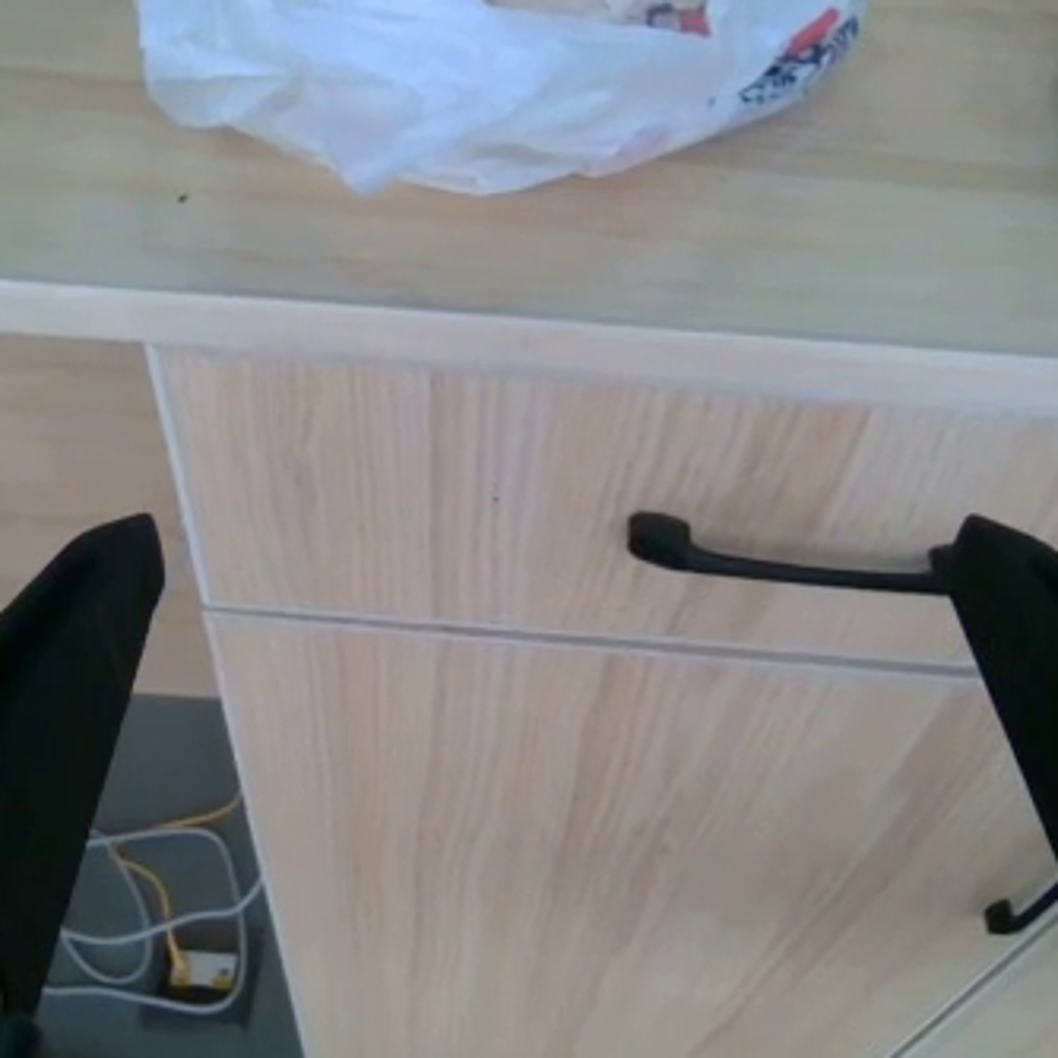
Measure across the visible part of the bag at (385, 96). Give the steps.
True size ≈ 21.1 cm
Opposite edges: (153, 96), (803, 96)
Apparent size = 803 − 153 = 650 px
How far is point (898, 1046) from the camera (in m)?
0.702
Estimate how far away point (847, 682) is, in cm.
40.9
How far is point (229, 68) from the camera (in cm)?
29.1
